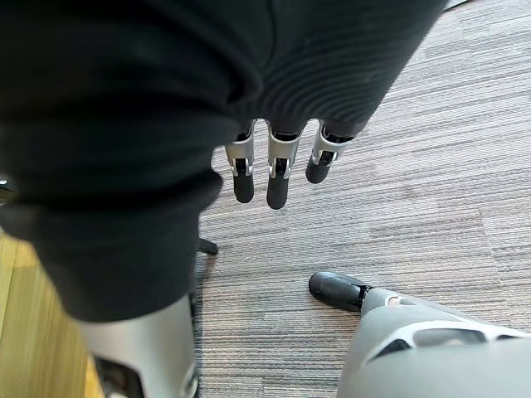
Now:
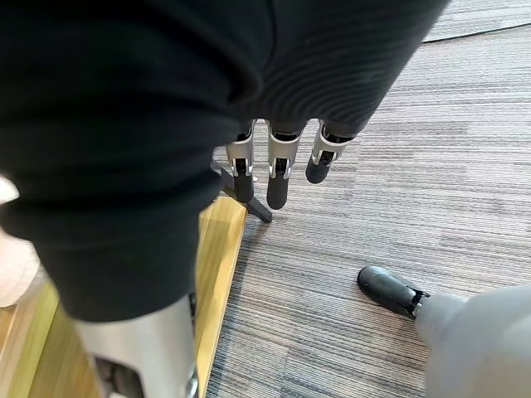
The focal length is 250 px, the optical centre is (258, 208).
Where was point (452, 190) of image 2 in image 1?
[368, 186]
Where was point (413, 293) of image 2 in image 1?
[358, 289]
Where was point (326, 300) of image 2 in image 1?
[287, 317]
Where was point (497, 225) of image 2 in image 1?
[412, 208]
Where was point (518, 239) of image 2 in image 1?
[433, 216]
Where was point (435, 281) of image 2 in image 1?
[375, 272]
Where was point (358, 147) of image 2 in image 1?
hidden
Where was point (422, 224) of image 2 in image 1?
[352, 222]
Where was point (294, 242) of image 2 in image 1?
[244, 267]
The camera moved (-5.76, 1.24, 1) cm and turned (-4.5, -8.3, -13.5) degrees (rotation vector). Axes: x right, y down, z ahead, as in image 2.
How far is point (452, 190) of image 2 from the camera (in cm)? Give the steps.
In image 1: (368, 186)
Lens distortion: small
Corrected for the turn = (368, 186) rotated by (4.5, 8.3, 13.5) degrees = (420, 197)
Parallax in x = 420 - 452 = -32 px
Pixels from centre = 420 - 258 = 162 px
Depth = (focal length * move right - pixels from centre * move ahead) / parallax = (250 * (-5.76) - 162 * 1) / (-32) = (-1440 - 162) / (-32) = -1602 / (-32) = 50.1 cm
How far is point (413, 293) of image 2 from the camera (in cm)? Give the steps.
In image 1: (358, 289)
Lens distortion: small
Corrected for the turn = (358, 289) rotated by (4.5, 8.3, 13.5) degrees = (378, 298)
Parallax in x = 378 - 413 = -35 px
Pixels from centre = 378 - 258 = 120 px
Depth = (focal length * move right - pixels from centre * move ahead) / parallax = (250 * (-5.76) - 120 * 1) / (-35) = (-1440 - 120) / (-35) = -1560 / (-35) = 44.6 cm
